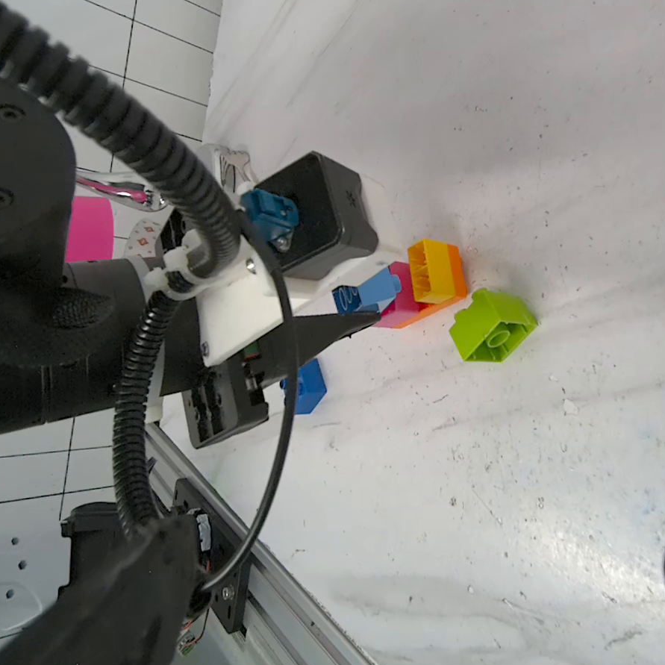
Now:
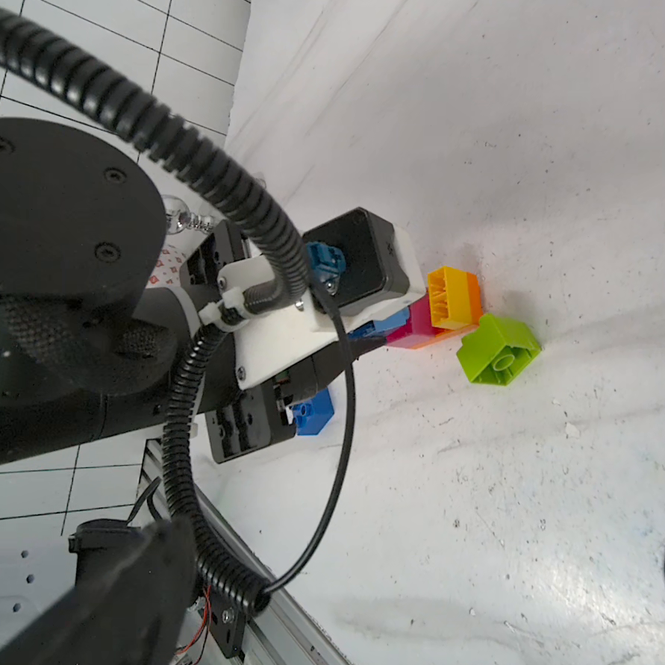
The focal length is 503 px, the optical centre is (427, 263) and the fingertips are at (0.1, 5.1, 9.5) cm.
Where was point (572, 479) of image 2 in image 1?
[570, 457]
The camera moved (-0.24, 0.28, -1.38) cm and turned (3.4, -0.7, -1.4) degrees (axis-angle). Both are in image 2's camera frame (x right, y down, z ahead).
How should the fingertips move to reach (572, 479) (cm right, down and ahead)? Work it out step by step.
Match in image 1: (570, 457)
Lens distortion: small
With the camera's turn undone = (570, 457) rotated by (-3.4, 0.7, 1.4) degrees = (575, 497)
Parallax in y = 497 - 479 = 18 px
Pixels from centre = 497 - 263 = 234 px
Depth = (focal length * move down - pixels from centre * move ahead) / parallax = (503 * 0.28 - 234 * (-1.38)) / 18 = (140.84 - (-322.92)) / 18 = 463.76 / 18 = 25.8 cm
Right of the camera: about 7.4 cm
Down from the camera: about 10.4 cm
Offset = (right, down, depth) - fingertips = (7.4, 10.4, 25.8) - (0.1, 5.1, 9.5) = (7.3, 5.3, 16.3) cm
Would the fingertips close on that exact spot? no
